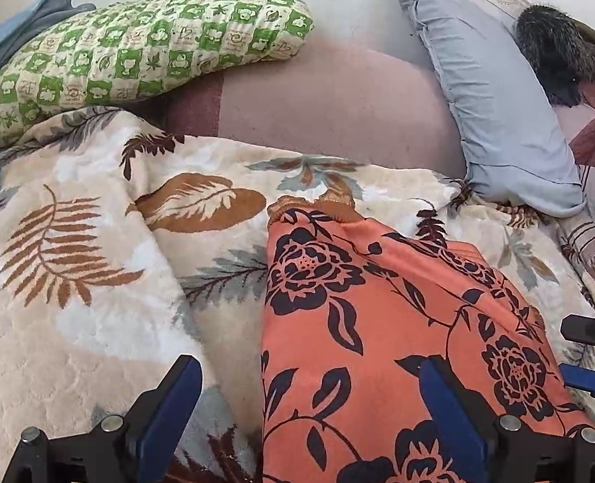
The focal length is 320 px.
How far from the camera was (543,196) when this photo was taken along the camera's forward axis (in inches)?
17.42

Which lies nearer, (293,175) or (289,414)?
(289,414)

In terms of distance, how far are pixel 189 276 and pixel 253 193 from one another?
0.146 meters

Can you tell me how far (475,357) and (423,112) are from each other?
19.09 inches

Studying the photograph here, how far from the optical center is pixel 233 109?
0.467 metres

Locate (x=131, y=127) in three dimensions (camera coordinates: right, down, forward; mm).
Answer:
(-214, -152, 348)

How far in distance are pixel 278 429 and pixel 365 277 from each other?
101 millimetres

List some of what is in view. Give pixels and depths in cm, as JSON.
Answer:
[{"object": "grey-blue pillow", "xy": [488, 95], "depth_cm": 43.2}, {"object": "green checked pillow", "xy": [145, 50], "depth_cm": 33.3}, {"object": "orange floral garment", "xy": [386, 357], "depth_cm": 14.5}]

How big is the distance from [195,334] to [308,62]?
0.464 metres

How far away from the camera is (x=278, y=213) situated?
26.0cm

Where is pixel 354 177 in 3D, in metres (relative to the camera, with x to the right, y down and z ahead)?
(0.081, -0.092, 0.438)

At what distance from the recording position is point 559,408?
0.145 meters

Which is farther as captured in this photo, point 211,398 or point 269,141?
point 269,141

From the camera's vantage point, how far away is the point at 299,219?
24.4 centimetres

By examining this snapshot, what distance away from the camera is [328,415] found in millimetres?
123

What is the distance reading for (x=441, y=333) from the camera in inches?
6.64

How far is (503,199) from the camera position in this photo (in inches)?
18.06
